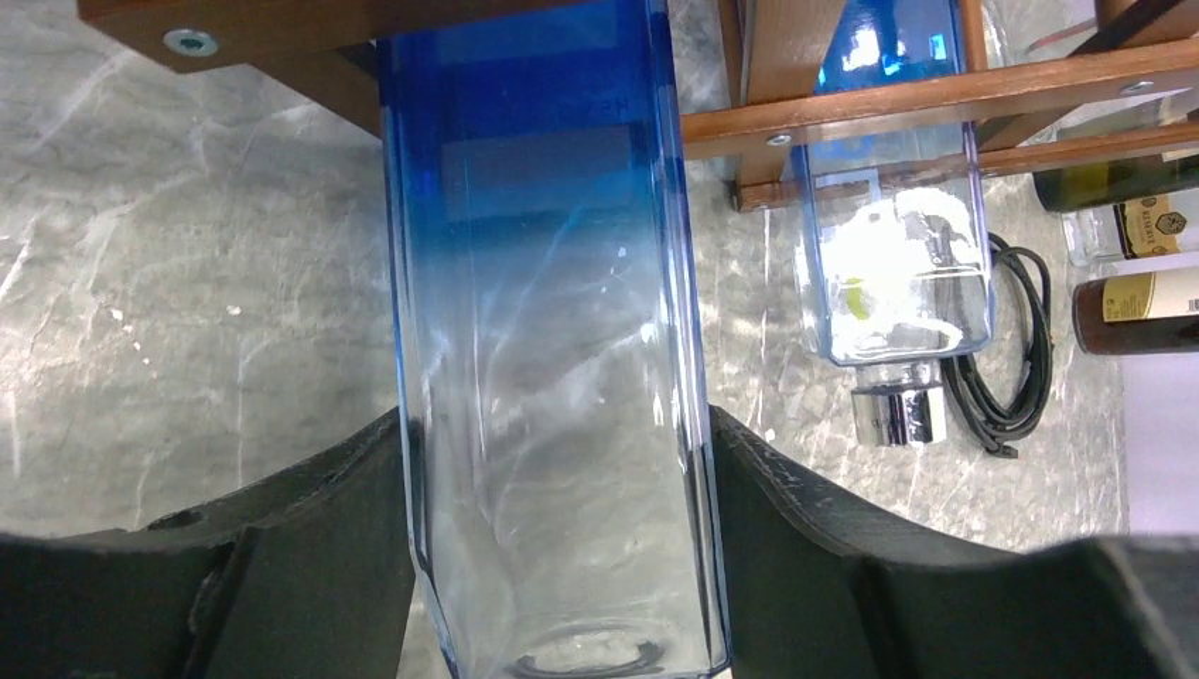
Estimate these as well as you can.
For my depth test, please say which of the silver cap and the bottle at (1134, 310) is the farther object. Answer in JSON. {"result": "bottle"}
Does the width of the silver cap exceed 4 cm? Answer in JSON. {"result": false}
